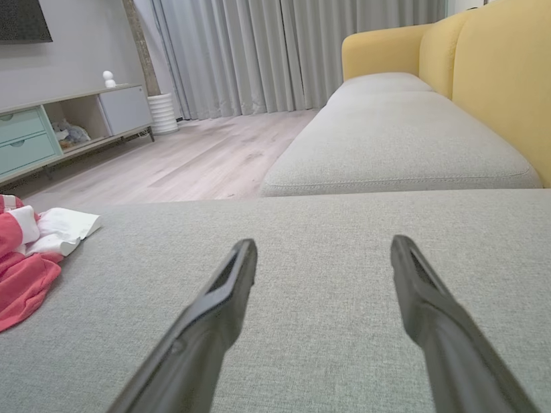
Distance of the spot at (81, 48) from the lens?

291.1 cm

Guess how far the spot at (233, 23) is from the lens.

361.9 cm

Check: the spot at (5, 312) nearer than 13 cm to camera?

nope

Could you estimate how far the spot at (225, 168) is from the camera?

206.0 cm

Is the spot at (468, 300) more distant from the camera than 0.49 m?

nope

